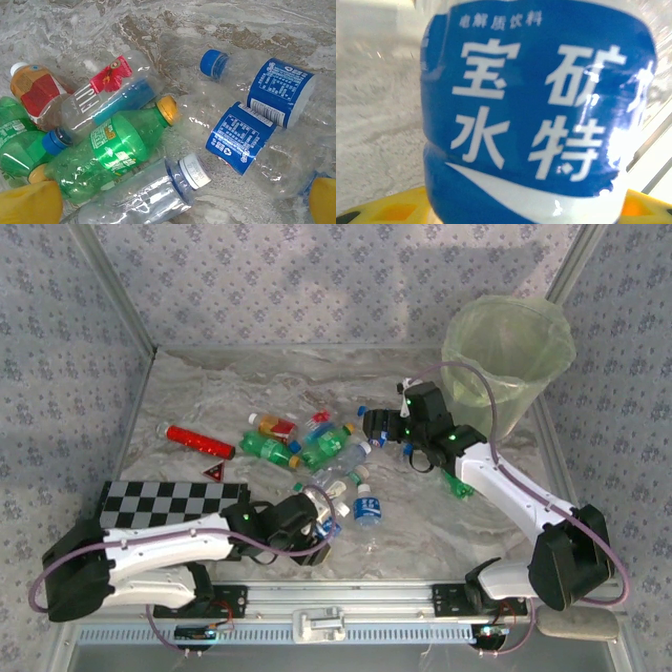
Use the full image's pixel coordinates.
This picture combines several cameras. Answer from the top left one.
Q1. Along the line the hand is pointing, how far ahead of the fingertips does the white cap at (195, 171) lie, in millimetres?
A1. 110 millimetres

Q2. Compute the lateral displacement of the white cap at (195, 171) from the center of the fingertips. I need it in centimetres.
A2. right by 1.1 centimetres

